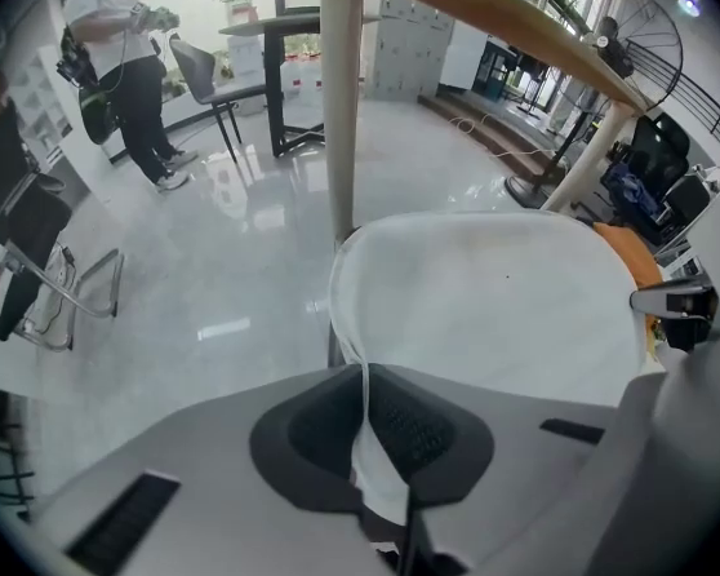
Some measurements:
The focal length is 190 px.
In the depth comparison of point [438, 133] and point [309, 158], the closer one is point [309, 158].
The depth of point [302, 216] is 1.10 meters.
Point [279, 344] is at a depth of 0.80 meters.
